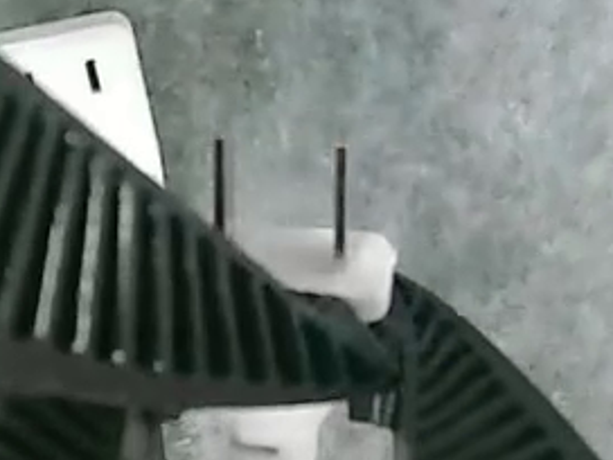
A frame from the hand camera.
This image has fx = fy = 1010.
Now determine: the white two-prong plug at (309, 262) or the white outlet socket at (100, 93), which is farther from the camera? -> the white outlet socket
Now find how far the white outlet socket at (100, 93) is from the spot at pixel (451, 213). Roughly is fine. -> I'd say 4 inches.
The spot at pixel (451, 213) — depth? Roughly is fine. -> I'd say 10 inches.
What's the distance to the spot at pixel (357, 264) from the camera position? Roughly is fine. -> Estimated at 5 inches.
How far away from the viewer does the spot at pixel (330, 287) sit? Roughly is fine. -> Approximately 4 inches.
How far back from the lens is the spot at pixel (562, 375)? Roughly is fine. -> Its depth is about 11 inches.
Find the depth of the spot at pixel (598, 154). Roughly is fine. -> Roughly 10 inches.
